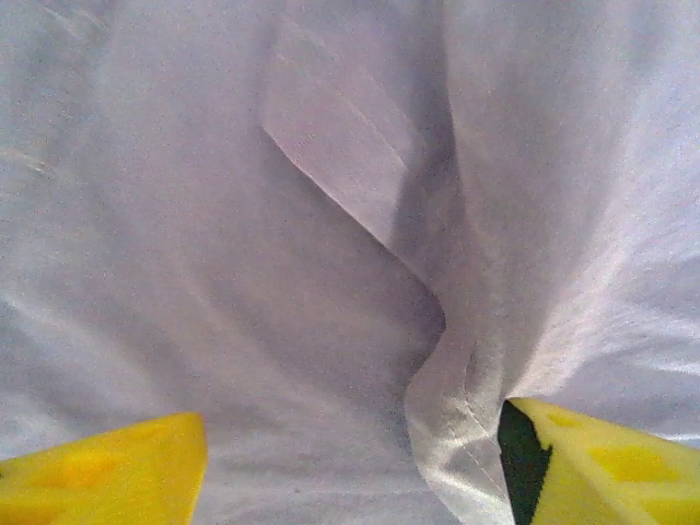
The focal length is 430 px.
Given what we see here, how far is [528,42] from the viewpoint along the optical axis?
10.3 cm

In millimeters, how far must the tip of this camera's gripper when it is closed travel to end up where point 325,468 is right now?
45

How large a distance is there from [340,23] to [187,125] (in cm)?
4.5

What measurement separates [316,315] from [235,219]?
3.4cm

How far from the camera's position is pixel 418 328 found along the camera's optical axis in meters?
0.119

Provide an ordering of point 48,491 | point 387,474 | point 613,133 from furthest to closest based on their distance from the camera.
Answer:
point 387,474
point 613,133
point 48,491

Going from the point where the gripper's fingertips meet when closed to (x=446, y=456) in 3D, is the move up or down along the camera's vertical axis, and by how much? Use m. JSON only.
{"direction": "down", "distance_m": 0.023}

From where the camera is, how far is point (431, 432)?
0.127m

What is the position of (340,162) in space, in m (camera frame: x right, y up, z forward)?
(-0.001, 0.026, 0.109)

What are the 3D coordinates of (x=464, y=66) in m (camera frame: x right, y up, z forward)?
(0.029, 0.048, 0.104)

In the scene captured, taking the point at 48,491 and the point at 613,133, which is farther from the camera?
the point at 613,133

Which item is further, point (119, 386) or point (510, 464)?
point (119, 386)

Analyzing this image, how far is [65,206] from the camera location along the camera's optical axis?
111 mm

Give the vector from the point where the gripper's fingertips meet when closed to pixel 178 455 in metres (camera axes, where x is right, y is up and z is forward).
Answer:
(-0.033, -0.002, -0.012)

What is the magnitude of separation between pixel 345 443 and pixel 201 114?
0.099m

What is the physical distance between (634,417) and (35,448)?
0.586 feet

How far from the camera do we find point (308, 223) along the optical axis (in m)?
0.113

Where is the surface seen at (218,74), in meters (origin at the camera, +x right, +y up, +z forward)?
(-0.031, 0.046, 0.104)

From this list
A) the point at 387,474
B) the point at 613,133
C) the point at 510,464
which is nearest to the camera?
the point at 510,464

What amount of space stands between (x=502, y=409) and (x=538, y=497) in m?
0.018

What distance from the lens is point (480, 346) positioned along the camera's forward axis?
12.1cm

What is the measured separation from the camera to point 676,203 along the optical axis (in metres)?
0.112

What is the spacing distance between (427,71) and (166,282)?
8.6 centimetres

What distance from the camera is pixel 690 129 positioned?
0.108 m

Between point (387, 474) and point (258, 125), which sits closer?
point (258, 125)

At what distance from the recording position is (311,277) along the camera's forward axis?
0.116m

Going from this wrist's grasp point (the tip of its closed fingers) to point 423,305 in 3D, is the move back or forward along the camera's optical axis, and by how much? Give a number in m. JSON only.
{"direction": "forward", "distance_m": 0.024}
